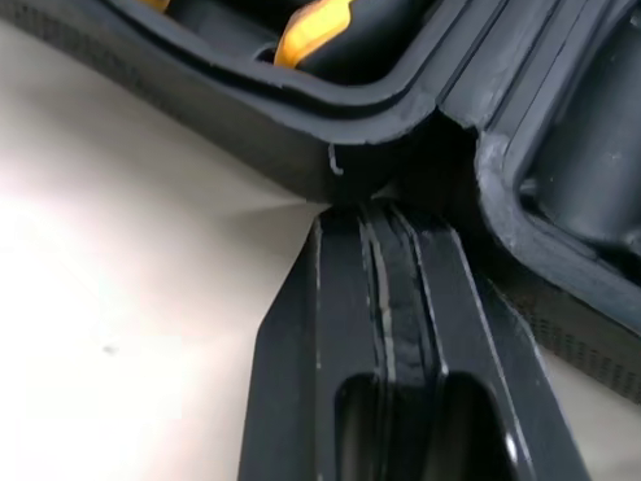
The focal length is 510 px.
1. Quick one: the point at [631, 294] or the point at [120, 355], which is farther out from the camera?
Measured from the camera, the farther of the point at [120, 355] and the point at [631, 294] is the point at [120, 355].
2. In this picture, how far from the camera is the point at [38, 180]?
Measured from the camera, the point at [38, 180] is 9.8 centimetres away.
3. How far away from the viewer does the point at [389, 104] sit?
The point at [389, 104] sits 7.0 centimetres from the camera.
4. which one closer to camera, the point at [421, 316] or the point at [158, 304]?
Depth-wise, of the point at [421, 316] and the point at [158, 304], the nearer is the point at [421, 316].
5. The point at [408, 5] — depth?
From the viewpoint of this photo, the point at [408, 5] is 8.5 centimetres away.
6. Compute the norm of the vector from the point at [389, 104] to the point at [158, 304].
The point at [389, 104] and the point at [158, 304] are 5.2 centimetres apart.
